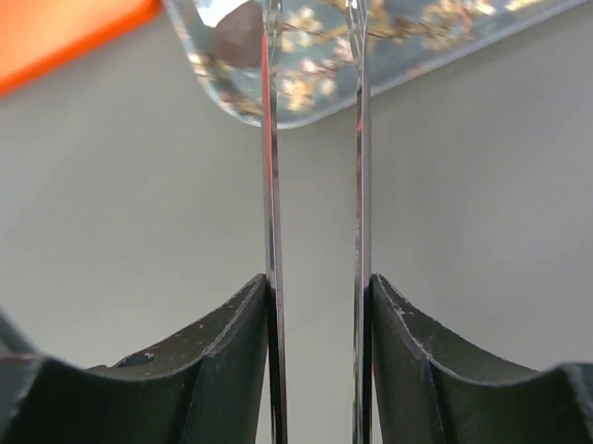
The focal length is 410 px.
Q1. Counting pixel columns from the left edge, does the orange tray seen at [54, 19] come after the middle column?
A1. no

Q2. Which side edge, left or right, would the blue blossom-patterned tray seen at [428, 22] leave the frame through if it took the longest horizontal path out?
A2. left

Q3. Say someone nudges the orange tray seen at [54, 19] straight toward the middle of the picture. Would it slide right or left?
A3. right

